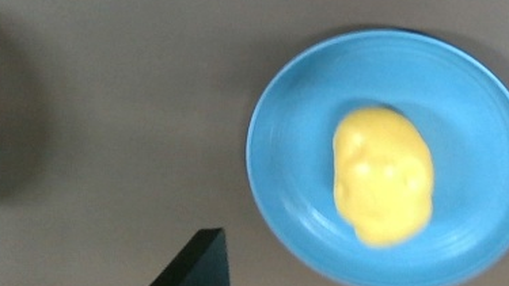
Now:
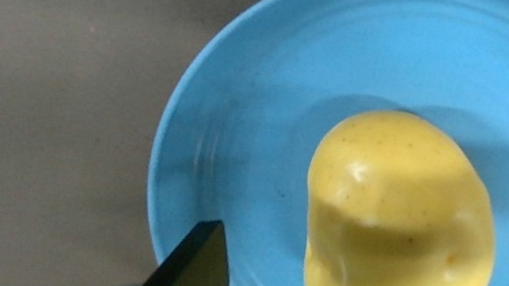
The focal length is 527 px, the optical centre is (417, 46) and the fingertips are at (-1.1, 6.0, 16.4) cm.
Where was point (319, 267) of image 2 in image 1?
[341, 189]
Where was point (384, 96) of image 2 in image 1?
[373, 97]
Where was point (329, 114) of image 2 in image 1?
[343, 108]
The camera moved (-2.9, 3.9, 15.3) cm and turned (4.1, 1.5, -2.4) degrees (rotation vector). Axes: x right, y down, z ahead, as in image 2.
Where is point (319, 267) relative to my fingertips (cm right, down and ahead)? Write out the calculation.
Same point in image 1: (341, 189)
Lens distortion: small
Without the rotation = (341, 189) rotated by (-4.1, -1.5, 2.4) degrees = (318, 227)
Disparity in y = 227 − 267 = -40 px
Pixels from centre = 227 − 46 = 181 px
Depth = (focal length × move down − pixels from centre × move ahead) ÷ disparity = (527 × 3.9 − 181 × 15.3) ÷ (-40) = (2055.3 − 2769.3) ÷ (-40) = -714 ÷ (-40) = 17.9 cm
Right of the camera = (x − centre x) × depth ÷ focal length = (319 − 417) × 17.9 ÷ 527 = -3.3 cm
Down from the camera = (y − centre y) × depth ÷ focal length = (267 − 46) × 17.9 ÷ 527 = 7.5 cm
From the fingertips = (right, down, depth) − fingertips = (-3.3, 7.5, 17.9) − (-1.1, 6.0, 16.4) = (-2.2, 1.5, 1.5) cm
Between the fingers? maybe
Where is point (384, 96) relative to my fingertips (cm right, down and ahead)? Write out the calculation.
Same point in image 1: (373, 97)
Lens distortion: small
Without the rotation = (373, 97) rotated by (-4.1, -1.5, 2.4) degrees = (356, 133)
Disparity in y = 133 − 96 = 37 px
Pixels from centre = 133 − 46 = 87 px
Depth = (focal length × move down − pixels from centre × move ahead) ÷ disparity = (527 × 3.9 − 87 × 15.3) ÷ 37 = (2055.3 − 1331.1) ÷ 37 = 724.2 ÷ 37 = 19.6 cm
Right of the camera = (x − centre x) × depth ÷ focal length = (384 − 417) × 19.6 ÷ 527 = -1.2 cm
Down from the camera = (y − centre y) × depth ÷ focal length = (96 − 46) × 19.6 ÷ 527 = 1.9 cm
From the fingertips = (right, down, depth) − fingertips = (-1.2, 1.9, 19.6) − (-1.1, 6.0, 16.4) = (-0.1, -4.1, 3.2) cm
Between the fingers? no
